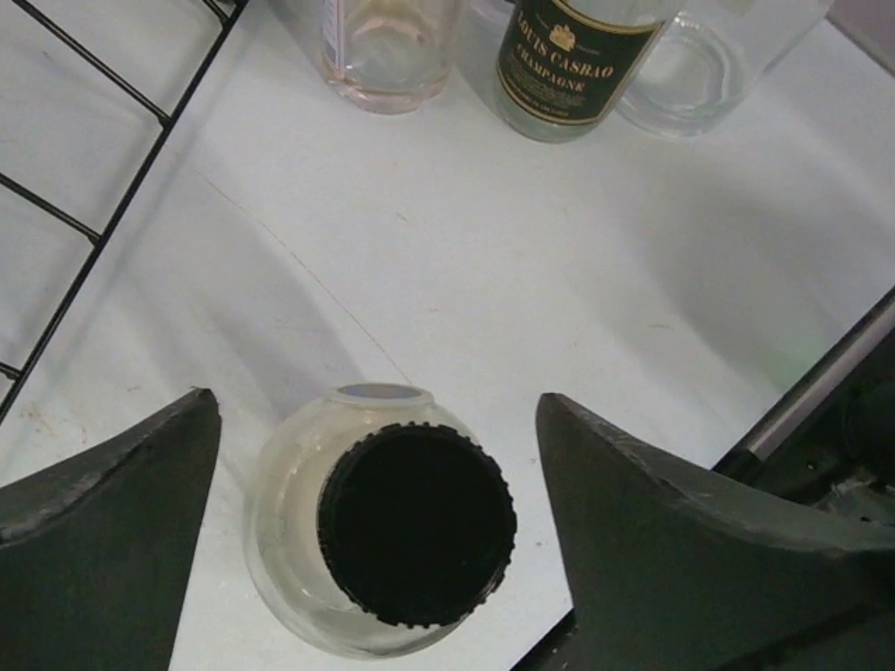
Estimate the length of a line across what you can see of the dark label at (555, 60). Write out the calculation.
Actual size ~ 7.6 cm
Endpoints: (501, 48), (629, 77)
Size in the image = sqrt((629 - 501)**2 + (77 - 48)**2) = 131 px
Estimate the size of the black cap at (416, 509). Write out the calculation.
Actual size ~ 2.7 cm
Endpoints: (416, 425), (416, 625)
Size in the image = 625 - 425 = 200 px
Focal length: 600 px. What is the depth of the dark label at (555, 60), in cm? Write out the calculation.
Depth = focal length * actual size / size in the image = 600 * 7.6 / 131 = 34.8 cm
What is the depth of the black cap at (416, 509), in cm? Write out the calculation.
Depth = focal length * actual size / size in the image = 600 * 2.7 / 200 = 8.1 cm
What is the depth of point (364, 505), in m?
0.08
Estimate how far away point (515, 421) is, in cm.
34.6
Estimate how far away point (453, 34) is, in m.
0.41
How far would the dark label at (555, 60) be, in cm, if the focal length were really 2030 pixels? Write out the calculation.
Depth = focal length * actual size / size in the image = 2030 * 7.6 / 131 = 117.8 cm
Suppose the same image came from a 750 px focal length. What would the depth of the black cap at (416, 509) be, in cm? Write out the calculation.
Depth = focal length * actual size / size in the image = 750 * 2.7 / 200 = 10.1 cm
